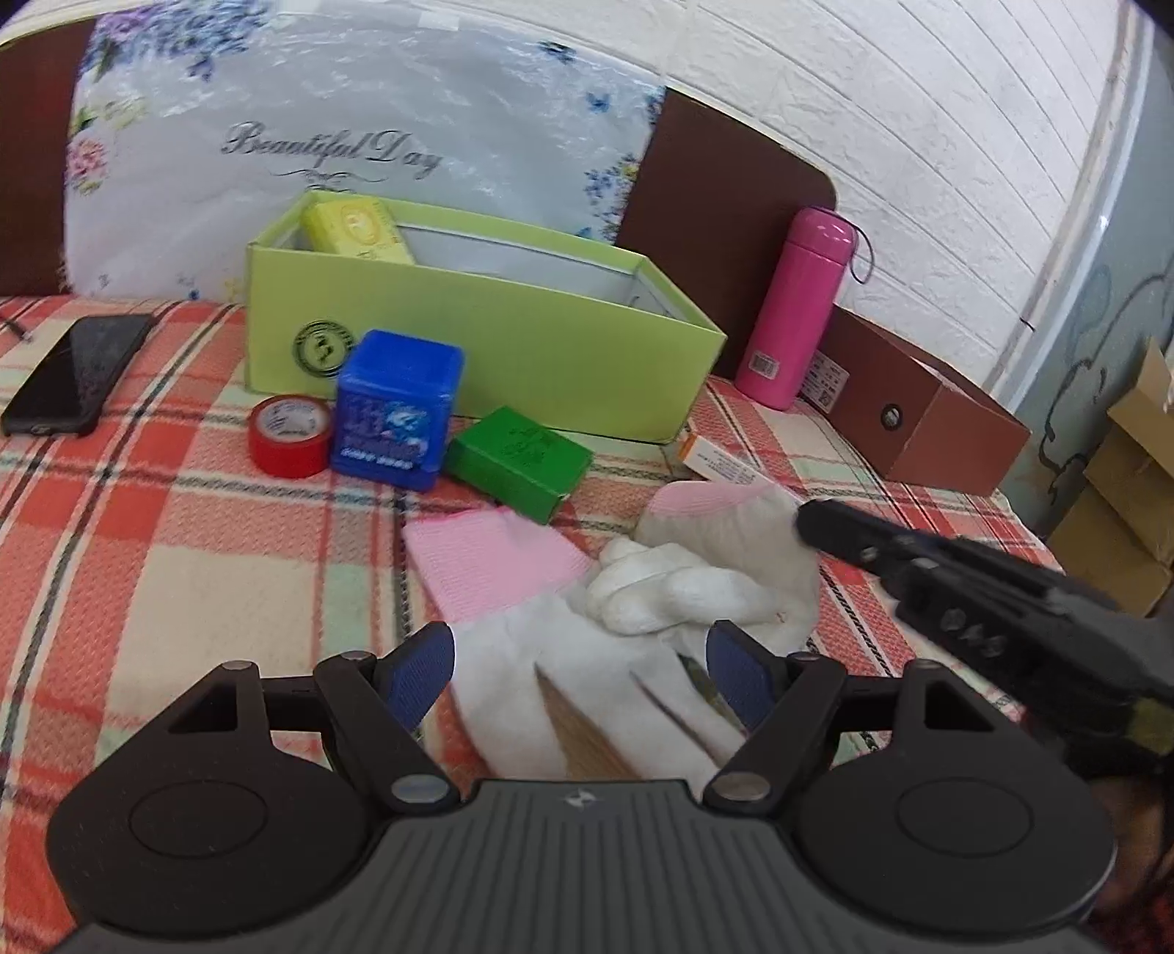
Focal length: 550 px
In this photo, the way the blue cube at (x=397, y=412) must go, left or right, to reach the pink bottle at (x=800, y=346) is right.
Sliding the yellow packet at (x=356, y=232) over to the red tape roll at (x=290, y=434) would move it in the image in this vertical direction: down.
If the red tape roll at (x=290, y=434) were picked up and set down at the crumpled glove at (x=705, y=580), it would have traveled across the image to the right.
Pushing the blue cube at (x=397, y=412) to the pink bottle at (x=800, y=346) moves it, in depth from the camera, farther
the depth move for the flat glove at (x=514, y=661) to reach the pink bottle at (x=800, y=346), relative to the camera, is farther
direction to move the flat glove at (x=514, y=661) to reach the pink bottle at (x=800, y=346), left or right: right
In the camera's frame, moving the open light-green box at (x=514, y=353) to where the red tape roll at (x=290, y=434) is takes 0.100 metres left, 0.050 metres down and 0.063 metres back.
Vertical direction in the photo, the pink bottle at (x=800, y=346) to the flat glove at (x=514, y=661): down.
